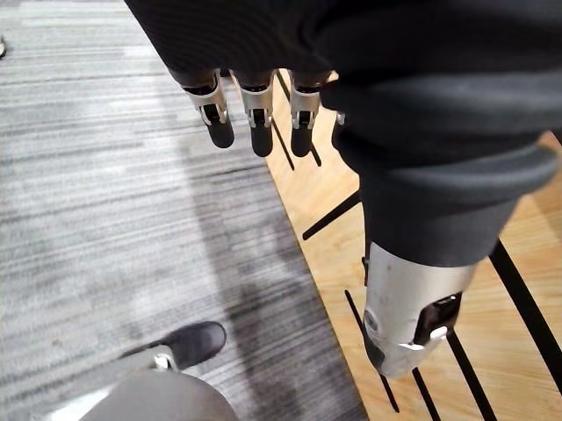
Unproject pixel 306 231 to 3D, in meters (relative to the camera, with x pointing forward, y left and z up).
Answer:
(0.521, -0.036, -0.026)

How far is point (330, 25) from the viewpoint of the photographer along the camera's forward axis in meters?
0.05

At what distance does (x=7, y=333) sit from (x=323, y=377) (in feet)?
1.91

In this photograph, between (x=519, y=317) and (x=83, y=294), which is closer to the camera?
(x=519, y=317)

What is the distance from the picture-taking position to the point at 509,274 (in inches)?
8.52

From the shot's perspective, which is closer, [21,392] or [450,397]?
[450,397]

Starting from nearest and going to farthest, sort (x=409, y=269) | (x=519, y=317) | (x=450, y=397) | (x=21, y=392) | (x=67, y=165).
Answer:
(x=409, y=269) < (x=519, y=317) < (x=450, y=397) < (x=21, y=392) < (x=67, y=165)

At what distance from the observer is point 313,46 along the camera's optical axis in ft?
0.20

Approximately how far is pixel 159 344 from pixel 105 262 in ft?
0.62

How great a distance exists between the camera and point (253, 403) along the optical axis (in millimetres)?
511

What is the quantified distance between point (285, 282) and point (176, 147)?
41.9 centimetres

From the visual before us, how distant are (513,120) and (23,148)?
0.80m

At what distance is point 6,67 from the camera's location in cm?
60.0

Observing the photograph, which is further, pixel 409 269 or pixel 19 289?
pixel 19 289

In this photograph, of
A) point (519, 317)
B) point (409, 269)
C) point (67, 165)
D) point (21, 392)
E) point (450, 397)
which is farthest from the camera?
point (67, 165)

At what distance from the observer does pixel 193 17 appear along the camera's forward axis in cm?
6.7

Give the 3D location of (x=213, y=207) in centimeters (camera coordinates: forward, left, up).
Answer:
(62.0, 17.4, 2.6)

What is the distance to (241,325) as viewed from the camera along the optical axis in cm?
54.8

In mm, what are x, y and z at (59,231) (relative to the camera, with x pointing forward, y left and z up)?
(519, 448, -24)

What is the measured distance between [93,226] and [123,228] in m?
0.05

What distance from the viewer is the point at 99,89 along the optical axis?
25.48 inches

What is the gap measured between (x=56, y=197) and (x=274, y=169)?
0.45m

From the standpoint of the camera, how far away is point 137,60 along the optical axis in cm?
70.3
